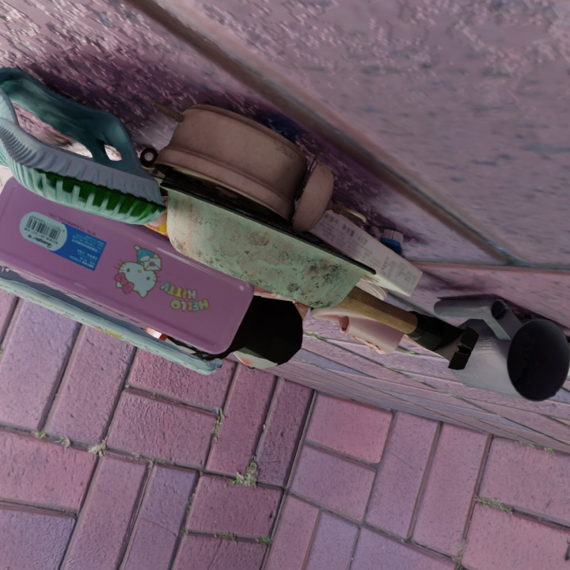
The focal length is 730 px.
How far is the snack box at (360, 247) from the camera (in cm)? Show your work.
Edge pixels: (317, 222), (414, 290)
Physical size across the line of sight ≈ 9.4 cm
Size in pixels = sqrt((414 - 317)^2 + (290 - 222)^2) = 118 px
Depth = focal length * physical size / size in pixels = 730 * 9.4 / 118 = 58.2 cm
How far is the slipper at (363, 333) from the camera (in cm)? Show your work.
Edge pixels: (315, 309), (393, 352)
Physical size across the line of sight ≈ 11.7 cm
Size in pixels = sqrt((393 - 315)^2 + (352 - 309)^2) = 89 px
Depth = focal length * physical size / size in pixels = 730 * 11.7 / 89 = 96.0 cm
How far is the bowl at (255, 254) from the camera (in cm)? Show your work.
Edge pixels: (168, 196), (371, 274)
Physical size across the line of sight ≈ 14.9 cm
Size in pixels = sqrt((371 - 168)^2 + (274 - 196)^2) = 217 px
Depth = focal length * physical size / size in pixels = 730 * 14.9 / 217 = 50.1 cm
